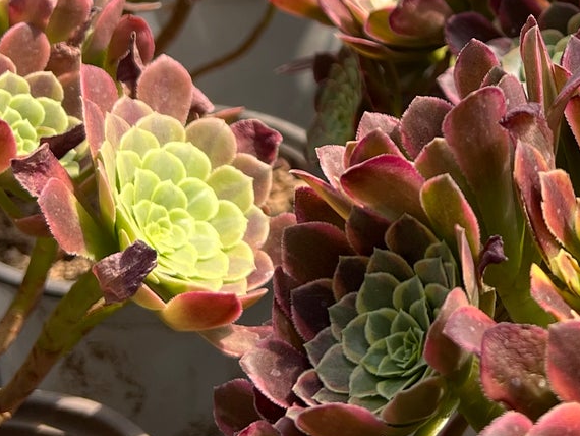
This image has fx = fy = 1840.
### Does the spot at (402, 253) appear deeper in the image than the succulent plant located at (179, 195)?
Nope

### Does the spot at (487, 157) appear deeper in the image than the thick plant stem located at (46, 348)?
Nope

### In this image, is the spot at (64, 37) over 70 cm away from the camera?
Nope

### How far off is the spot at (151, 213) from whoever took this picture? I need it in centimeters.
Approximately 49.9 cm.

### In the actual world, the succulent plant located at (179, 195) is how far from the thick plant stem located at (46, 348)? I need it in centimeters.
Looks like 6.4 cm.

